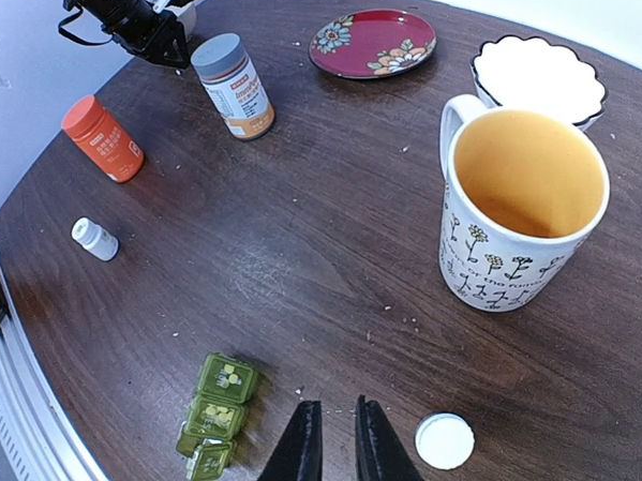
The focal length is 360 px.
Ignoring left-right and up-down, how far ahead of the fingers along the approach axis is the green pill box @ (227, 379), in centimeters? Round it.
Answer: 10
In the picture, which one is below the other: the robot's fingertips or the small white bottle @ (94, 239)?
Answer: the robot's fingertips
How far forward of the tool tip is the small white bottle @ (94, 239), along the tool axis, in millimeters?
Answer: 220
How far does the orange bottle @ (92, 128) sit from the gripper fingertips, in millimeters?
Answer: 386
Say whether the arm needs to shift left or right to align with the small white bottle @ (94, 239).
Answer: left
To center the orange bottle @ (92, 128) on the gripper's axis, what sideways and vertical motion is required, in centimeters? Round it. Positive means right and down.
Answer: -26, -5
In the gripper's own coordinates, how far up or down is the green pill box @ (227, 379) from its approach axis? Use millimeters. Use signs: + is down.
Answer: 98
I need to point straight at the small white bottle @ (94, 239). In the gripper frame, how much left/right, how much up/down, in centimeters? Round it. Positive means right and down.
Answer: -24, 6
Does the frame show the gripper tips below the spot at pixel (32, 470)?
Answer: no
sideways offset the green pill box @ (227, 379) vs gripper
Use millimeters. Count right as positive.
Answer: -71
